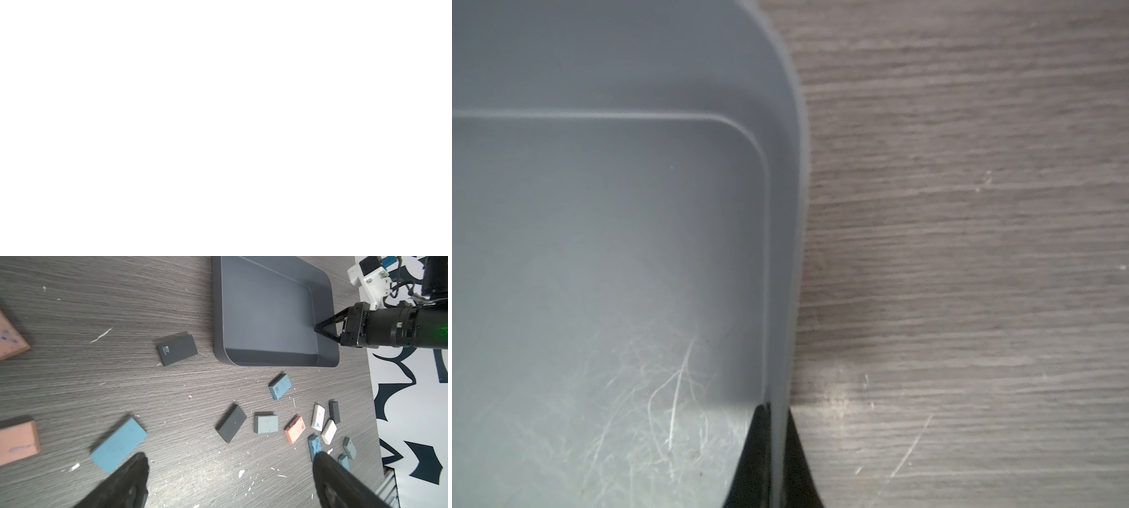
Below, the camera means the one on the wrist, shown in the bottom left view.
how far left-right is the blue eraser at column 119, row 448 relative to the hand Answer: 10.7 cm left
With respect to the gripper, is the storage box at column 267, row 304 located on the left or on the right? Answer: right
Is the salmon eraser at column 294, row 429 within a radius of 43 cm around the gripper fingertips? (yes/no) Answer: yes
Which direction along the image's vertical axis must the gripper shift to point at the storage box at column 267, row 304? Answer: up
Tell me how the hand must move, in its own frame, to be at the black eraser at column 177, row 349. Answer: 6.1 cm left, 0.8 cm up, 13.5 cm forward
